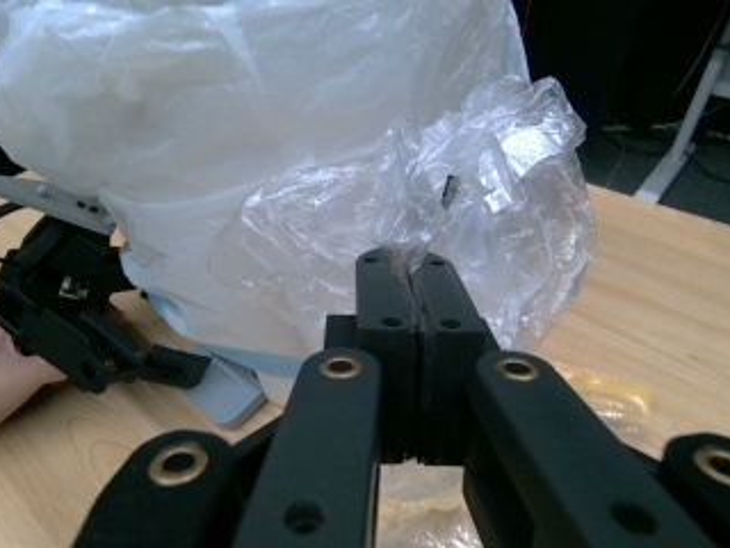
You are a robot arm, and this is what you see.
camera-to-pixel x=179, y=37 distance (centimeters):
14.6
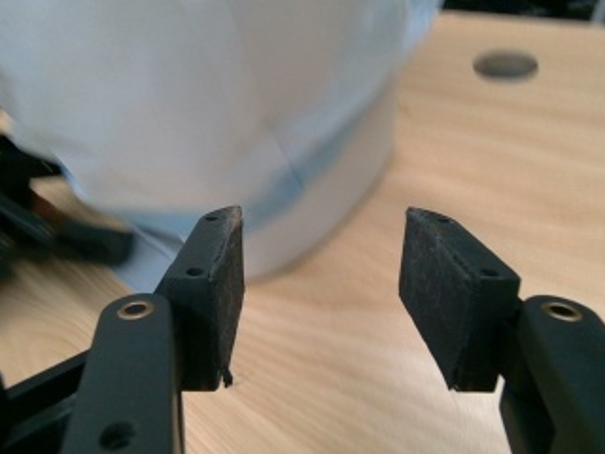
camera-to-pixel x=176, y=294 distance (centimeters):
7.3
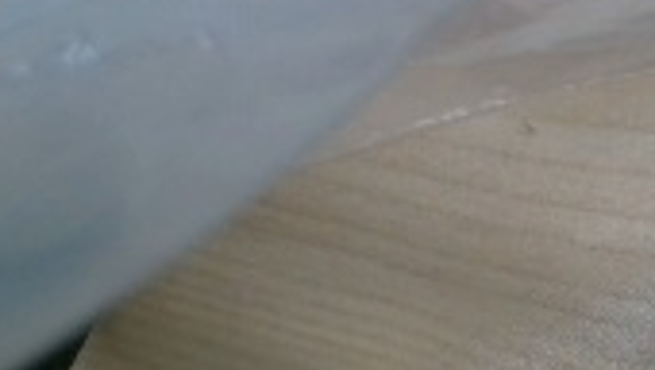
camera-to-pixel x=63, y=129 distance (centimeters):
8.4
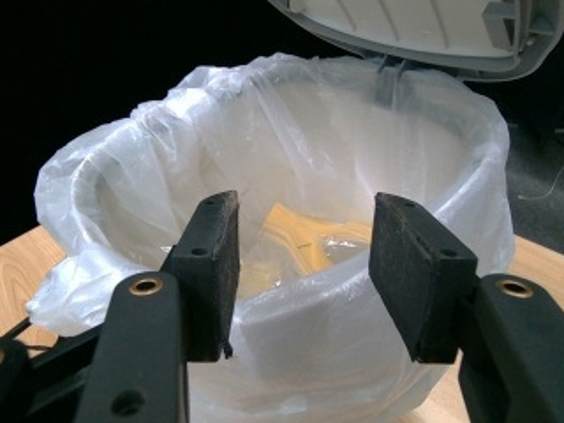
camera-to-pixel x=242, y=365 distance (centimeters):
12.4
